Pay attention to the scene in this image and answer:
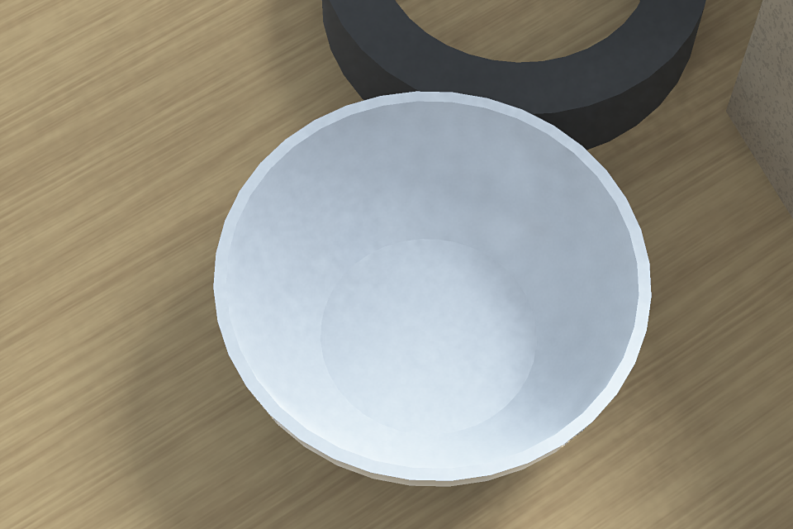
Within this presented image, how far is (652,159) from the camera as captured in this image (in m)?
0.481

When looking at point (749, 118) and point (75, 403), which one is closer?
point (75, 403)

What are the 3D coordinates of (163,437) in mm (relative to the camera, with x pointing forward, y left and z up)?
(441, 59, -44)

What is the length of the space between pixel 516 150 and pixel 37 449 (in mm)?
144

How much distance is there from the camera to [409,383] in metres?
0.445

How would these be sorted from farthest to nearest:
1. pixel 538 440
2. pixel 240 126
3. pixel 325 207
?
pixel 240 126 > pixel 325 207 > pixel 538 440

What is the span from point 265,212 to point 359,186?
0.030 m

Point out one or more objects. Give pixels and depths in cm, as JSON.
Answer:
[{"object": "bowl", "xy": [432, 288], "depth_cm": 45.7}]

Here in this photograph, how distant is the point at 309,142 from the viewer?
441 mm

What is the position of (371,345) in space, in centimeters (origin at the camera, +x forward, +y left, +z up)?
(44.9, 0.7, -2.1)

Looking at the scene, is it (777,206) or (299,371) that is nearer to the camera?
(299,371)

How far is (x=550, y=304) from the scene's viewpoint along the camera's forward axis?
45.2cm

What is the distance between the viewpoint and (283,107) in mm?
488

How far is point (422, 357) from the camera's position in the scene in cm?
44.8

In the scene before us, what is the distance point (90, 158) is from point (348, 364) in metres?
0.096

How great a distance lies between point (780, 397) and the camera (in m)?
0.448

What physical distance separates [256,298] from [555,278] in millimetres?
78

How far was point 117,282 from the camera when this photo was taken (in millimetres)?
462
